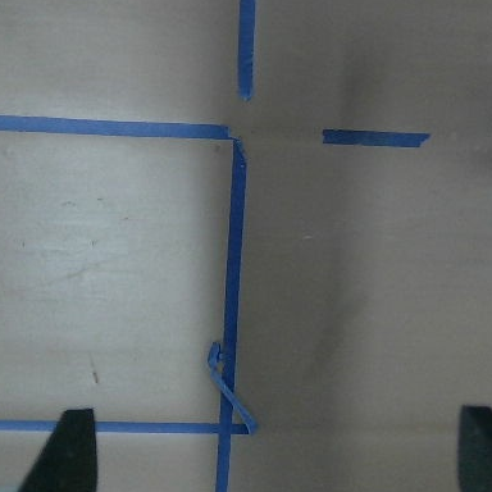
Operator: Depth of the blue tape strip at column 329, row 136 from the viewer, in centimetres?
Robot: 40.4 centimeters
